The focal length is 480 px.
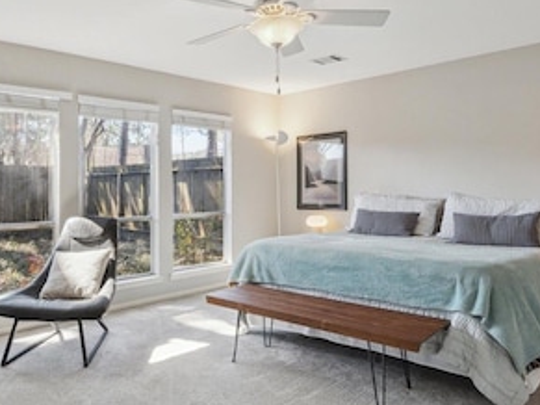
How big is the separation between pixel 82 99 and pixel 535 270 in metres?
3.79

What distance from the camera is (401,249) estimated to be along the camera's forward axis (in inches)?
141

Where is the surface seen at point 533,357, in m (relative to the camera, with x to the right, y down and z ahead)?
(1.41, 0.84, 2.80)

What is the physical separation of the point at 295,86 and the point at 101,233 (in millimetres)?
3008

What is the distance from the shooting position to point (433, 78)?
16.5 feet

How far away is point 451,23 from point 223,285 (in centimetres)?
354

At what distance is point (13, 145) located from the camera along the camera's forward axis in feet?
12.7

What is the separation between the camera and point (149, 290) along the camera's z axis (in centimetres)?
484

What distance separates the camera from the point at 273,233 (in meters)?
6.32

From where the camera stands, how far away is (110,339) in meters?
3.65

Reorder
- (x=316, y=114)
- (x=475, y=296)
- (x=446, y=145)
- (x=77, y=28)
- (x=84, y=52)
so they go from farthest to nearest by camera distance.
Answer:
(x=316, y=114), (x=446, y=145), (x=84, y=52), (x=77, y=28), (x=475, y=296)

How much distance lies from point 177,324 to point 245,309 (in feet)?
3.85

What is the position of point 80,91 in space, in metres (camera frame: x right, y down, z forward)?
(-1.75, -1.01, 4.25)

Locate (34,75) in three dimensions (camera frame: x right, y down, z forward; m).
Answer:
(-2.03, -1.09, 3.93)

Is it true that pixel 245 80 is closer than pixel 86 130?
No

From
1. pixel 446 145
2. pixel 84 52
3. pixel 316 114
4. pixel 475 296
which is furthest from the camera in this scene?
pixel 316 114

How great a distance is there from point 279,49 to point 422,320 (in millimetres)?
1933

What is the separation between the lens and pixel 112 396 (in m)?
2.69

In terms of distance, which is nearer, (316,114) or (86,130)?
(86,130)

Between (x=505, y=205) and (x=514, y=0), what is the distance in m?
1.63

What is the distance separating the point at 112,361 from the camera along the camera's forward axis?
3197 mm

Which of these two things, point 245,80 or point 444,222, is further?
point 245,80

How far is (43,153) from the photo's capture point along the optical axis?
407cm
